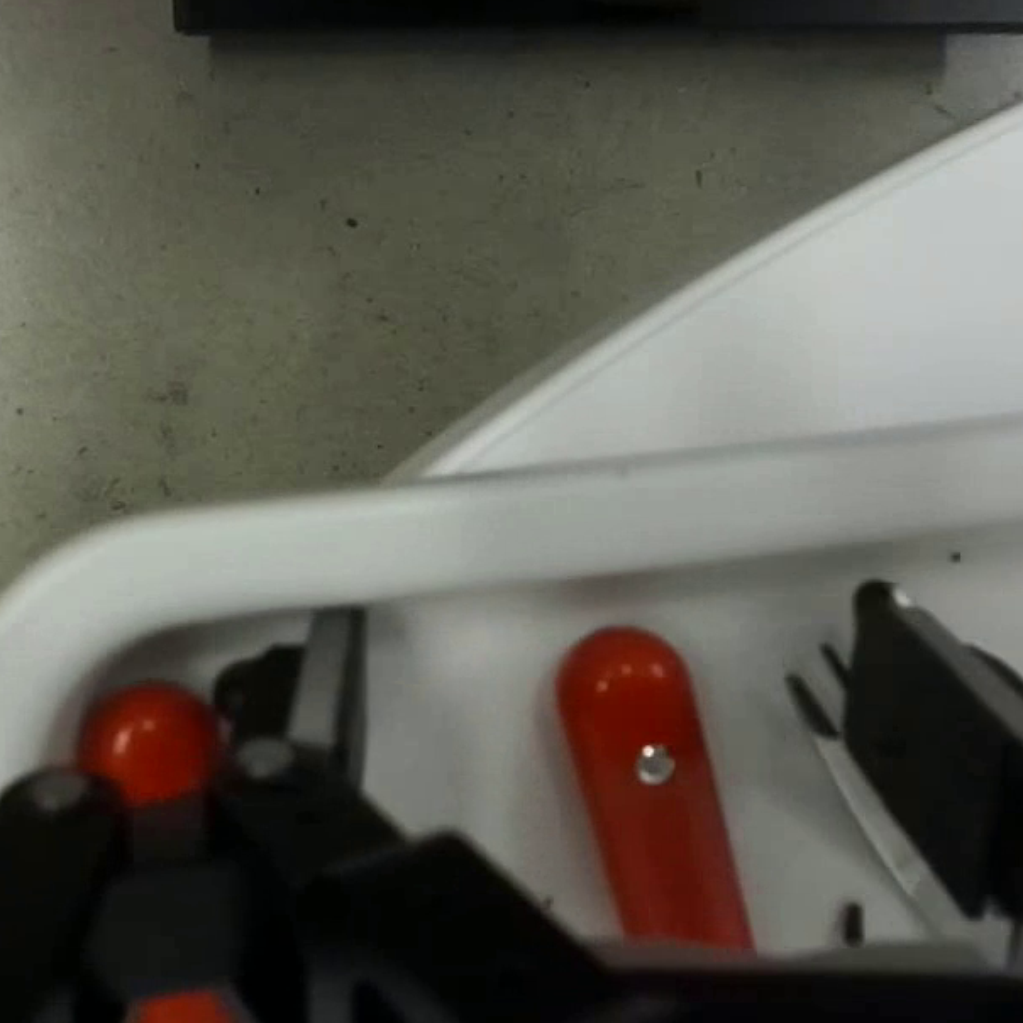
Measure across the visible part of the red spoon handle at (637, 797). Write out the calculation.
Actual size ~ 1.6 cm
Edges: (587, 810), (713, 780)
Size in pixels = sqrt((713 - 587)**2 + (810 - 780)**2) = 130 px
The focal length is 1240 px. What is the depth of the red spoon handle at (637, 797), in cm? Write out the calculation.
Distance = focal length * actual size / size in pixels = 1240 * 1.6 / 130 = 15.3 cm
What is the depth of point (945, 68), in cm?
91.6
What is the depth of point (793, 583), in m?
0.163
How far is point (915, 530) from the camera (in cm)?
14.3
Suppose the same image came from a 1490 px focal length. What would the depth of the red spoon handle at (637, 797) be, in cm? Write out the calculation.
Distance = focal length * actual size / size in pixels = 1490 * 1.6 / 130 = 18.3 cm
